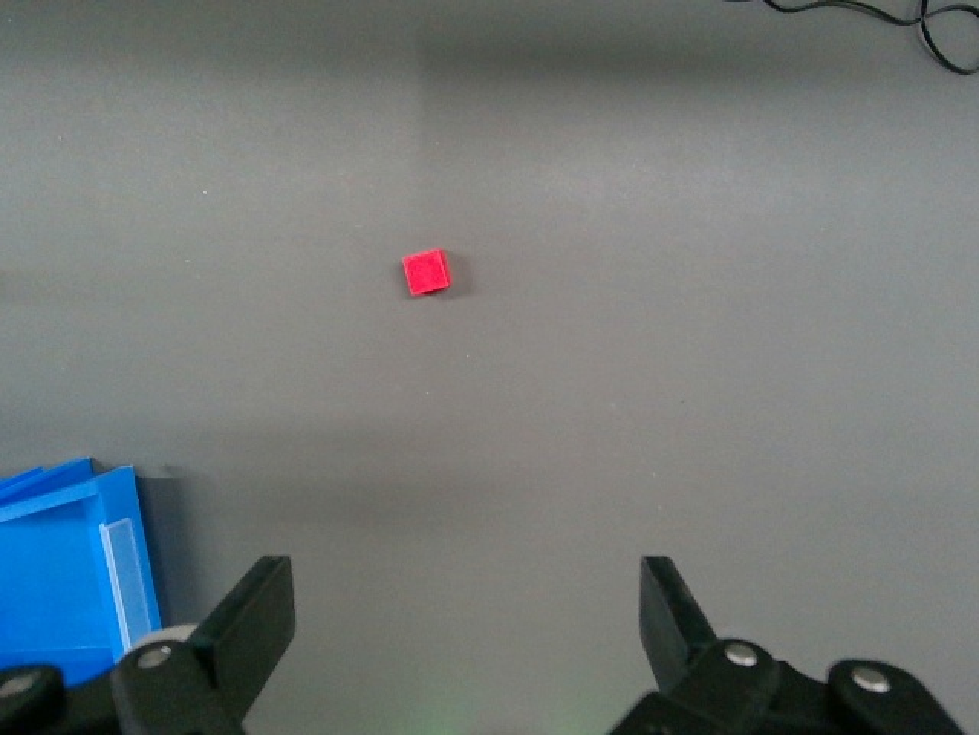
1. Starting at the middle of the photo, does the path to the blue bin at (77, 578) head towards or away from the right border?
away from
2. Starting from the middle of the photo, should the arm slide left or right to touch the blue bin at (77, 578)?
left
